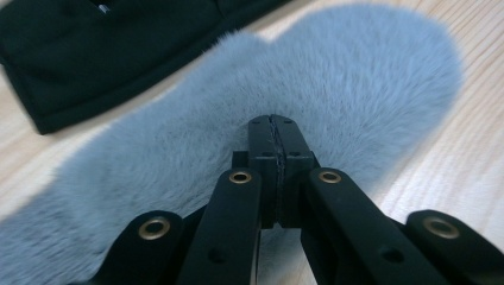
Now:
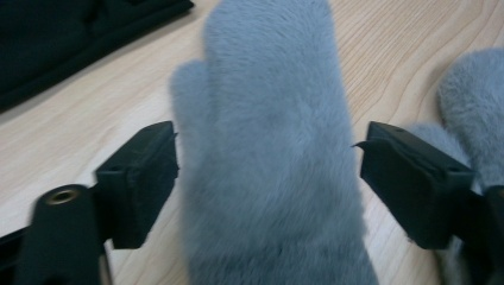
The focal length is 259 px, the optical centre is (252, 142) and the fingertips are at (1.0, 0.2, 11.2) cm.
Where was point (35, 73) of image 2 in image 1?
[166, 56]
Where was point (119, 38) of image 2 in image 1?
[247, 16]
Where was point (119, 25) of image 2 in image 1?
[248, 1]
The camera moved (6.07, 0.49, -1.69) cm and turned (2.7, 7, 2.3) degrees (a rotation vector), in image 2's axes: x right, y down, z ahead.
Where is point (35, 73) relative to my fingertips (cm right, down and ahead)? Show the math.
Match in image 1: (166, 56)
Lens distortion: small
Without the rotation = (166, 56) rotated by (-2.7, -7, -2.3) degrees = (127, 70)
Shift in x = 127 − 35 = 92 px
Pixels from centre = 127 − 252 = -125 px
Depth = (focal length × move right − pixels from centre × move ahead) ÷ shift = (259 × 6.07 − (-125) × (-1.69)) ÷ 92 = (1572.13 − 211.25) ÷ 92 = 1360.88 ÷ 92 = 14.8 cm
Right of the camera ≈ -12.6 cm
Down from the camera ≈ -4.0 cm
From the fingertips = (right, down, depth) − fingertips = (-12.6, -4.0, 14.8) − (1.0, 0.2, 11.2) = (-13.6, -4.2, 3.6) cm
If I closed now, would that point be between the fingertips? no
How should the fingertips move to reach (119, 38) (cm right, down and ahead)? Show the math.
Match in image 1: (247, 16)
Lens distortion: small
Without the rotation = (247, 16) rotated by (-2.7, -7, -2.3) degrees = (211, 30)
Shift in x = 211 − 119 = 92 px
Pixels from centre = 211 − 252 = -41 px
Depth = (focal length × move right − pixels from centre × move ahead) ÷ shift = (259 × 6.07 − (-41) × (-1.69)) ÷ 92 = (1572.13 − 69.29) ÷ 92 = 1502.84 ÷ 92 = 16.3 cm
Right of the camera = (x − centre x) × depth ÷ focal length = (119 − 252) × 16.3 ÷ 259 = -8.4 cm
Down from the camera = (y − centre y) × depth ÷ focal length = (38 − 142) × 16.3 ÷ 259 = -6.5 cm
From the fingertips = (right, down, depth) − fingertips = (-8.4, -6.5, 16.3) − (1.0, 0.2, 11.2) = (-9.4, -6.7, 5.1) cm
If I closed now, would that point be between the fingertips? no
